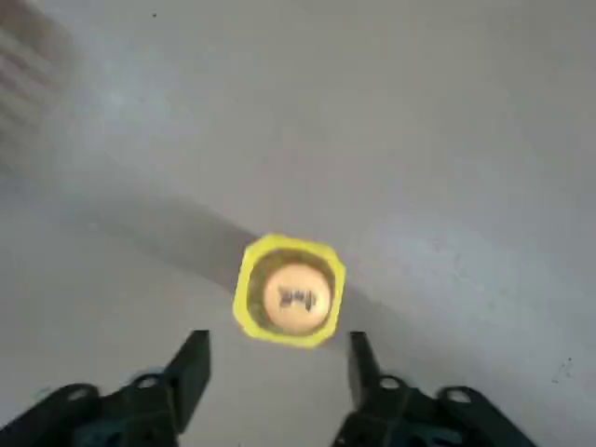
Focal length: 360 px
So how far is the spot at <337, 356> from the spot at <528, 402> (inches)?
8.3

What is the distance between the camera and the spot at <127, 61> (inches)?
14.3

Which is farther out, the spot at <84, 417> or the spot at <528, 402>?
spot at <528, 402>

Could you check which is nearer to the camera, the spot at <337, 356> or the spot at <126, 432>?
spot at <126, 432>

